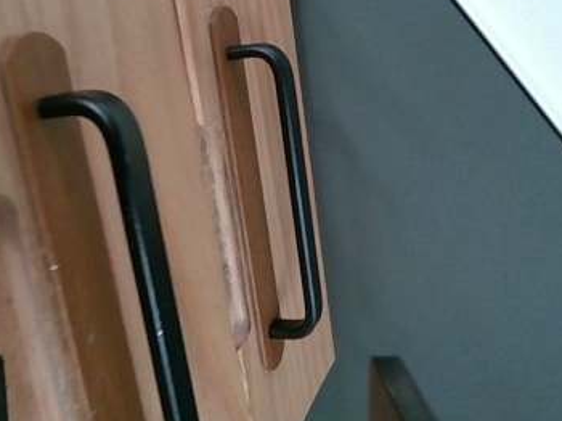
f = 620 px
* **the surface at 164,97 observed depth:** 27.1 cm
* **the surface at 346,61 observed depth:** 43.5 cm
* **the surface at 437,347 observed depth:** 48.2 cm
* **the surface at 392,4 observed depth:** 41.1 cm
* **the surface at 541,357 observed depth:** 45.6 cm
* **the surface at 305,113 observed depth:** 45.8 cm
